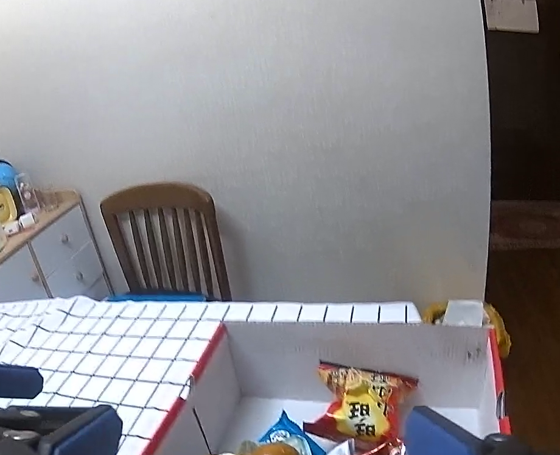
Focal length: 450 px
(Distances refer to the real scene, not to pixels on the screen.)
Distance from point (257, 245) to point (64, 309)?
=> approx. 745 millimeters
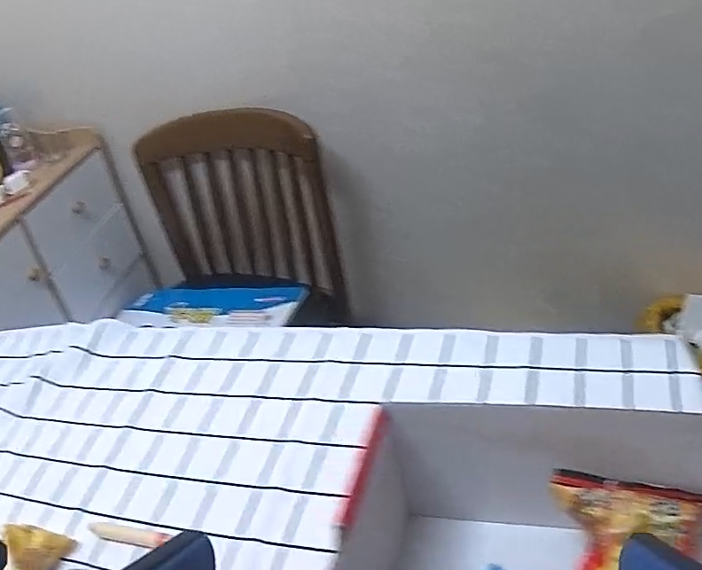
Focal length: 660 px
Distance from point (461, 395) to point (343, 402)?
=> approx. 98 millimeters
